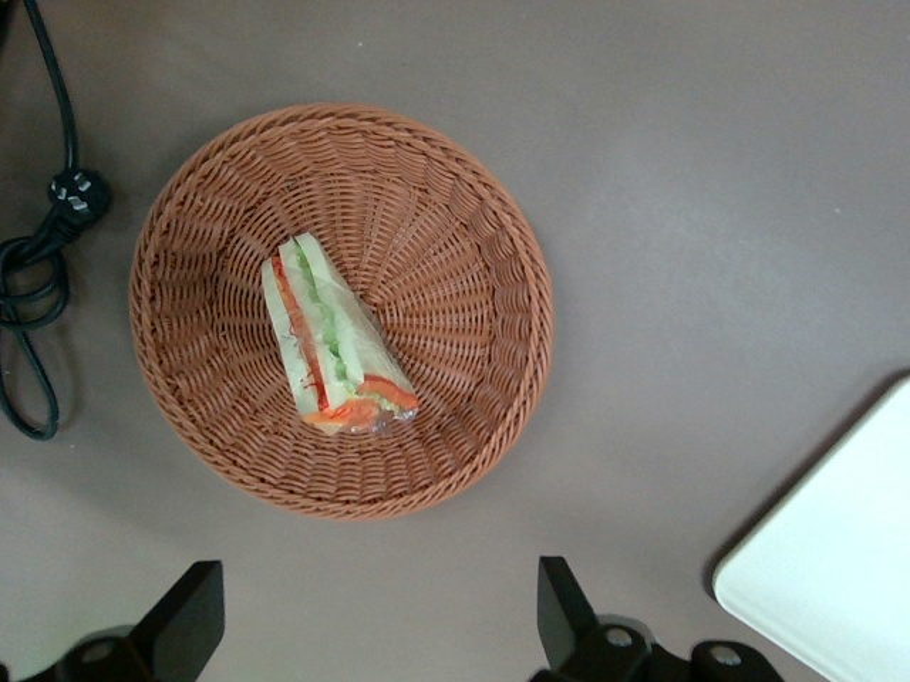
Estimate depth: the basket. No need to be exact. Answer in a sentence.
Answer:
It's roughly 37 cm from the lens.
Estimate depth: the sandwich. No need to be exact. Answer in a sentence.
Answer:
It's roughly 33 cm from the lens.
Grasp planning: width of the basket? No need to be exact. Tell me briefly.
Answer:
Roughly 29 cm.
